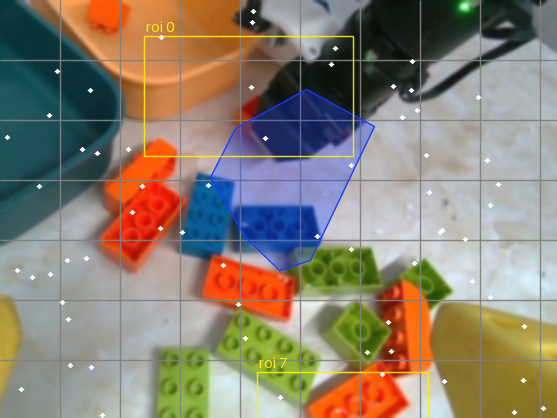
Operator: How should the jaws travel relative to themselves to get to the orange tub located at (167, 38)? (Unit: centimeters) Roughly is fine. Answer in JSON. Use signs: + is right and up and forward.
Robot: {"right_cm": -6, "up_cm": 0, "forward_cm": 39}
